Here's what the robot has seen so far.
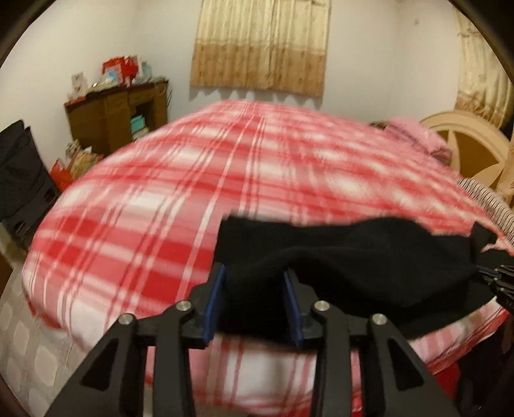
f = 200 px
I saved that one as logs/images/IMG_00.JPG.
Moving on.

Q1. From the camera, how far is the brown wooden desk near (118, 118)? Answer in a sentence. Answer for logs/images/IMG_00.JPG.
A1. The brown wooden desk near (118, 118) appears at a camera distance of 1.241 metres.

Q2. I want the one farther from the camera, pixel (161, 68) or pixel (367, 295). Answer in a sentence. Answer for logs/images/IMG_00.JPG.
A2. Between pixel (161, 68) and pixel (367, 295), the greater distance from the camera belongs to pixel (161, 68).

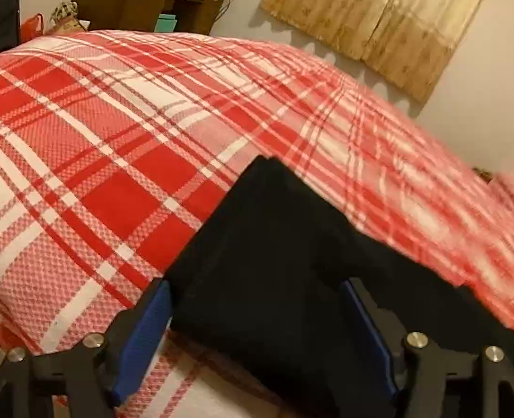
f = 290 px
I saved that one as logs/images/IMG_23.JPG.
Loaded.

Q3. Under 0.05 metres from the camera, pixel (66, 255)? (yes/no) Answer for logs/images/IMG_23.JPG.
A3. no

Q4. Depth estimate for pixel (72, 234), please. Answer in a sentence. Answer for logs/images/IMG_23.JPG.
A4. The camera is separated from pixel (72, 234) by 0.117 metres.

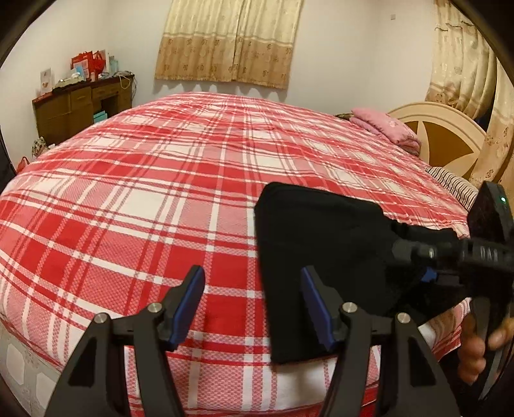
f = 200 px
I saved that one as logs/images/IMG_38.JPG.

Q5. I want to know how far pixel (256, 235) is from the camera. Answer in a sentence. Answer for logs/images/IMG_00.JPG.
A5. Pixel (256, 235) appears at a camera distance of 0.189 metres.

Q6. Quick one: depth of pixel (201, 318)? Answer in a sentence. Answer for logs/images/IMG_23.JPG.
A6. From where the picture was taken, pixel (201, 318) is about 0.108 metres away.

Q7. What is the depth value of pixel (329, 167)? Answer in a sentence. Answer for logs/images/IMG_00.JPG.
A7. Pixel (329, 167) has a depth from the camera of 0.411 metres.

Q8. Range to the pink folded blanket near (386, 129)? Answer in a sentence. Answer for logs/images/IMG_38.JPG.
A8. Relative to the camera, the pink folded blanket near (386, 129) sits at a depth of 1.054 metres.

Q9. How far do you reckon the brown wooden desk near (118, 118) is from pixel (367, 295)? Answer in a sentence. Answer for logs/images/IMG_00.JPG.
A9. Going straight from the brown wooden desk near (118, 118) to pixel (367, 295) covers 1.893 metres.

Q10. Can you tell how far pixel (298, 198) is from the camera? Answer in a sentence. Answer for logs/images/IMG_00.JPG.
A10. Relative to the camera, pixel (298, 198) sits at a depth of 0.296 metres.

